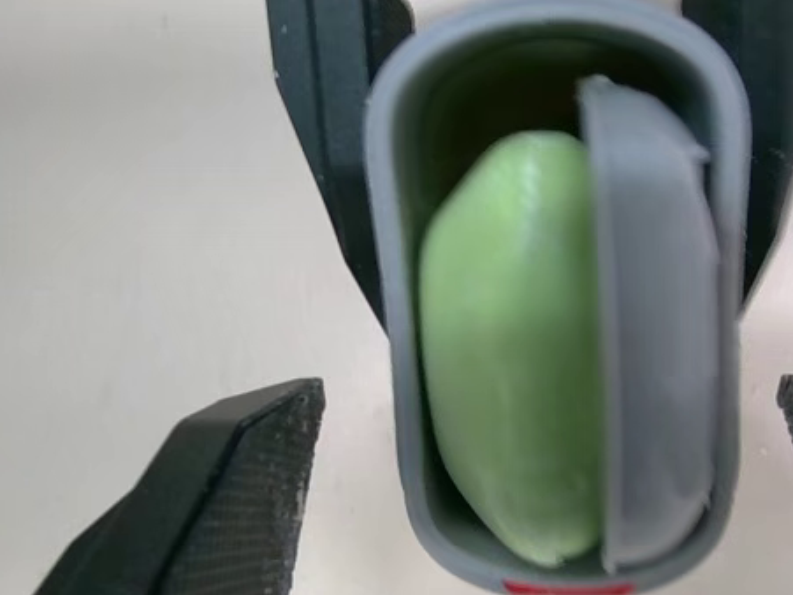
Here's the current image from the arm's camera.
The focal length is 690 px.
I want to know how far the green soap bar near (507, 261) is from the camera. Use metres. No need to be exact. 0.06 metres
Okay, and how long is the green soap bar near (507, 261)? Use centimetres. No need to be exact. 4 centimetres
